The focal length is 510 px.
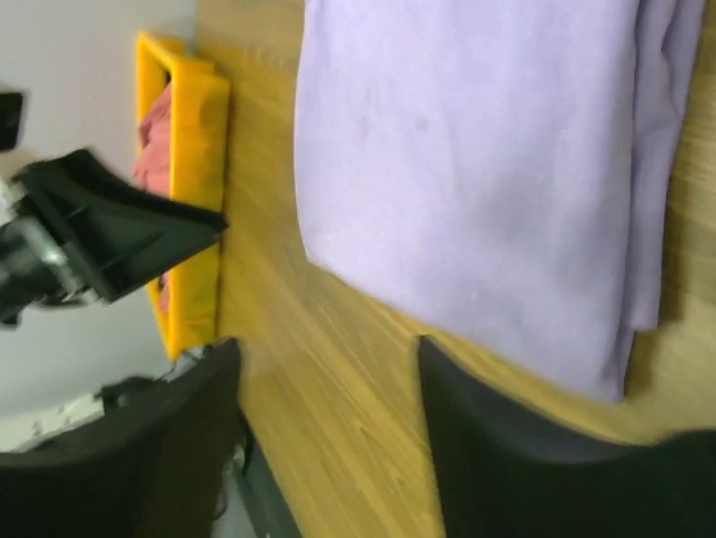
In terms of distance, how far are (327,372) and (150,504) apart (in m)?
0.297

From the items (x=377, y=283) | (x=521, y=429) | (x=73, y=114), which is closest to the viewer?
(x=521, y=429)

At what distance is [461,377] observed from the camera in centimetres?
10.8

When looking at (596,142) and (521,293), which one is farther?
(521,293)

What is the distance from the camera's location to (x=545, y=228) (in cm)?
18.4

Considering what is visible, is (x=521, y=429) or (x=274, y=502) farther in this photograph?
(x=274, y=502)

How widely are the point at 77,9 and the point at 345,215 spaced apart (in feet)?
1.794

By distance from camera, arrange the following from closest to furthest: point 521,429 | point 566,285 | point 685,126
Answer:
1. point 521,429
2. point 685,126
3. point 566,285

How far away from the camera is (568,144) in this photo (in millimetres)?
169

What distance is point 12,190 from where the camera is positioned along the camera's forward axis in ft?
0.977

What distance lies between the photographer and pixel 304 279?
39.4cm

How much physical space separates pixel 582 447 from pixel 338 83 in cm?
26.9

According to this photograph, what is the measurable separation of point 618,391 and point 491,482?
12.0 cm

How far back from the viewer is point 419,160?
24.6 centimetres

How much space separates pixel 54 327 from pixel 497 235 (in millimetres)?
804

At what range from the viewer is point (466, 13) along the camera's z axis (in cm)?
20.7

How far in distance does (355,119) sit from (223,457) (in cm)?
21.5

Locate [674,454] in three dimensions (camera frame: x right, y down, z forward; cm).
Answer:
(2.3, 1.4, 3.7)

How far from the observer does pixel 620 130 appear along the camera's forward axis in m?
0.154

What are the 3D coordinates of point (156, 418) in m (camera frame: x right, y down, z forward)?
(-0.035, 0.026, 0.086)

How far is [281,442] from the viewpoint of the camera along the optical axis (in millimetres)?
480

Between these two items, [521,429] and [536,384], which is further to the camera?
[536,384]

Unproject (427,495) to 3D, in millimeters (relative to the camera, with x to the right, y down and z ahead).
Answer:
(38, 125, 277)
